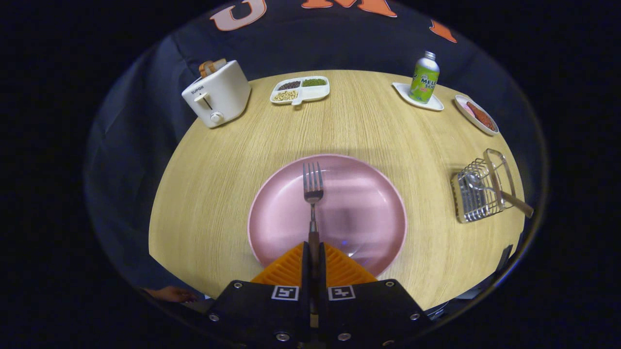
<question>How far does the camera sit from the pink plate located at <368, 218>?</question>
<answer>around 20 centimetres</answer>
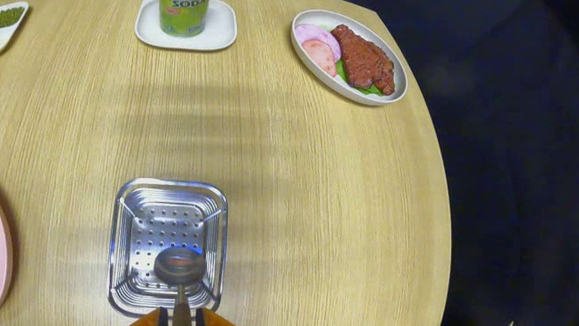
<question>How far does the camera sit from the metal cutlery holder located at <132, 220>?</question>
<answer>around 24 centimetres</answer>
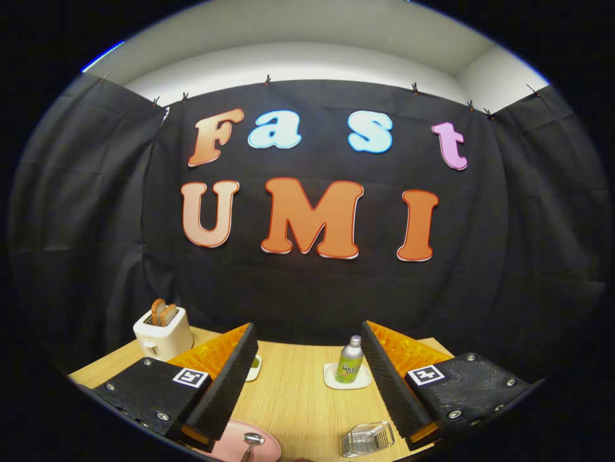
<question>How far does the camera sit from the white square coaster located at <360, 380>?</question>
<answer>around 43 centimetres</answer>
